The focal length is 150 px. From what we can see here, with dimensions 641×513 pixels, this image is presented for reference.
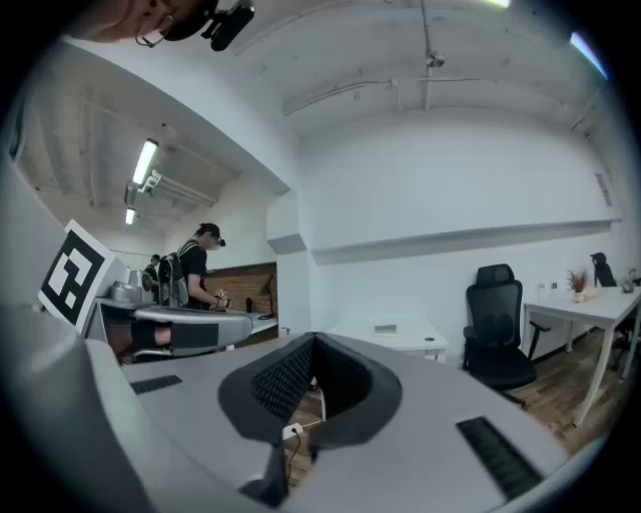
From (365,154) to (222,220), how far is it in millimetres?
2319

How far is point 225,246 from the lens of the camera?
83.12 inches

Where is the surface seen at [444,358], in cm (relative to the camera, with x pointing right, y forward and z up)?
(70.0, 61.6, -57.0)

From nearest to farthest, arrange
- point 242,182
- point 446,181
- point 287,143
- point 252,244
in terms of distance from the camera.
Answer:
point 446,181 < point 287,143 < point 252,244 < point 242,182

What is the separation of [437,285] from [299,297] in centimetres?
125.2

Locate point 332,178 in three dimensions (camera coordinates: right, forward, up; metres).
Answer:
(0.124, 1.472, 0.819)

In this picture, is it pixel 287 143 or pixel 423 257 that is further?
pixel 287 143

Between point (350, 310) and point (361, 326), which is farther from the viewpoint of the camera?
point (350, 310)

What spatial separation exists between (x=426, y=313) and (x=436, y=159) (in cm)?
140.7

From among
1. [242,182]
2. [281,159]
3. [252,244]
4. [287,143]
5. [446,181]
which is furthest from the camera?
[242,182]

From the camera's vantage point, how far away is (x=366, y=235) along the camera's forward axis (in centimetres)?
126.8

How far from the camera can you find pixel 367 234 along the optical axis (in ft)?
4.15

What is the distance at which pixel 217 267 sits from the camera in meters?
2.15

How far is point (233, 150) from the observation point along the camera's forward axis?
3.053 feet

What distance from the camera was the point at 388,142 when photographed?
1270 millimetres

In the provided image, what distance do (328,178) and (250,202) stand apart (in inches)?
47.30

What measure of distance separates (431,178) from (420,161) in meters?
0.21

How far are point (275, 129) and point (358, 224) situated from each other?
132.4cm

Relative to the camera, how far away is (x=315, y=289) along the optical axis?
1.47 meters

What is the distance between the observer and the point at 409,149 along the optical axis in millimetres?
1178

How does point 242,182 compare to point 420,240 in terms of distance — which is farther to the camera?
point 242,182

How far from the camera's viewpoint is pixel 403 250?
1264mm

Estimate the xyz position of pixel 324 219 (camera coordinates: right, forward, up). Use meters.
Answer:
(0.037, 1.449, 0.365)
